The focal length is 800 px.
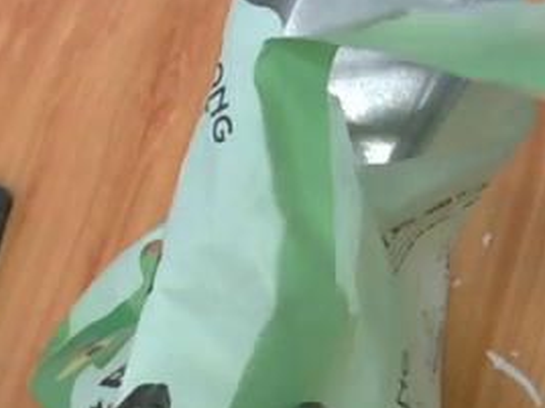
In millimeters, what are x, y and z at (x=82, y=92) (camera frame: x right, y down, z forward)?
(-133, -77, 565)

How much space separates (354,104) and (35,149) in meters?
0.398

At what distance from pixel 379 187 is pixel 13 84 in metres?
0.496

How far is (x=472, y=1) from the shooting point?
0.216m

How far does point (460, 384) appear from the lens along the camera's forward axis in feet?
1.190

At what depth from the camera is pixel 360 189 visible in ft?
0.502

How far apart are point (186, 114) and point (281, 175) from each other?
1.228 ft

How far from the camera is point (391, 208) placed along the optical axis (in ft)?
0.551

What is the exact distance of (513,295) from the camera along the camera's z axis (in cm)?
37.5

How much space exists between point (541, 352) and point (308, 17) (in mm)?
209

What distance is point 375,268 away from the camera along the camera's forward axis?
15.8 centimetres

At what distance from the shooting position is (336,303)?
14.6 centimetres

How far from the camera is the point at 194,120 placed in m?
0.508

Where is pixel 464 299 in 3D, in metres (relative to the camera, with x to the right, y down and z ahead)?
(0.092, 0.046, 0.383)

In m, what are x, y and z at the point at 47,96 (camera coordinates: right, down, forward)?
(-0.162, -0.076, 0.579)

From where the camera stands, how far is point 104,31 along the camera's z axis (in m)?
0.588
